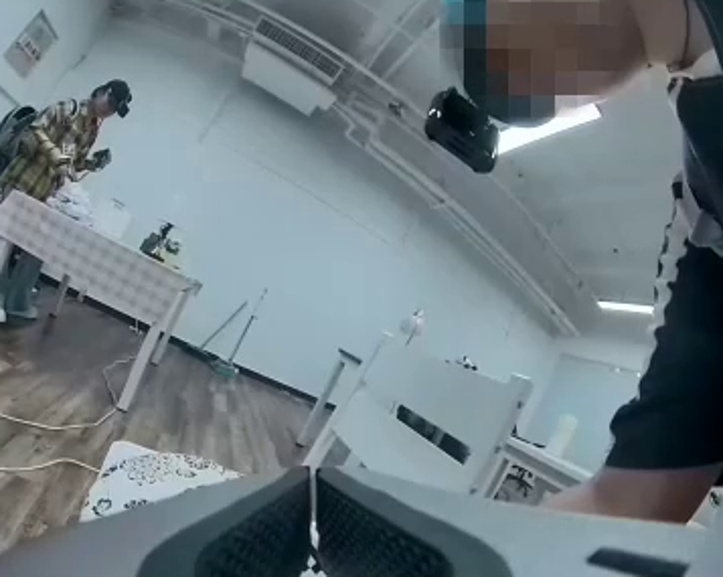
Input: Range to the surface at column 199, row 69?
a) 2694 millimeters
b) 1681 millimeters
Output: a) 2694 millimeters
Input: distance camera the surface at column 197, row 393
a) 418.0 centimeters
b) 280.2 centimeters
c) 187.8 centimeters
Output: c) 187.8 centimeters
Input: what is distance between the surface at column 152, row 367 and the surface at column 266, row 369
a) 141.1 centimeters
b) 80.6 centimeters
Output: a) 141.1 centimeters
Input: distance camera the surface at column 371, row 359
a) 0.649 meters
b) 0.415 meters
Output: a) 0.649 meters
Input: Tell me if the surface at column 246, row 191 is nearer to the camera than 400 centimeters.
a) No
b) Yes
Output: b) Yes
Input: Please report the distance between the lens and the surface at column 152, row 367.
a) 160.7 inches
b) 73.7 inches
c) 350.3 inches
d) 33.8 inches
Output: b) 73.7 inches
